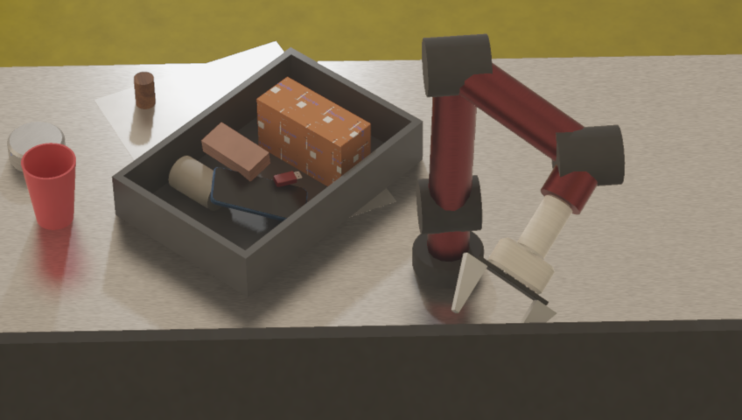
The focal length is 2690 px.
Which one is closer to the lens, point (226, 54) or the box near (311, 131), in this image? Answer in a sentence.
Between point (226, 54) and the box near (311, 131), the one more in the foreground is the box near (311, 131).
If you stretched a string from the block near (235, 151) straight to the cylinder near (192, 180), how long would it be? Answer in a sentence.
In the real scene, the block near (235, 151) and the cylinder near (192, 180) are separated by 7 centimetres, point to point.
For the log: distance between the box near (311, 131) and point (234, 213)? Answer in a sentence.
The vector from the box near (311, 131) to point (234, 213) has a length of 16 centimetres.
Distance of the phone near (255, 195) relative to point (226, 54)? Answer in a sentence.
A straight line from point (226, 54) to the phone near (255, 195) would be 136 centimetres long.
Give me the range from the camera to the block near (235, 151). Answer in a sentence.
Measured from the camera, the block near (235, 151) is 387 centimetres away.
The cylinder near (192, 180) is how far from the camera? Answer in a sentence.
The distance between the lens and the cylinder near (192, 180) is 387 centimetres.
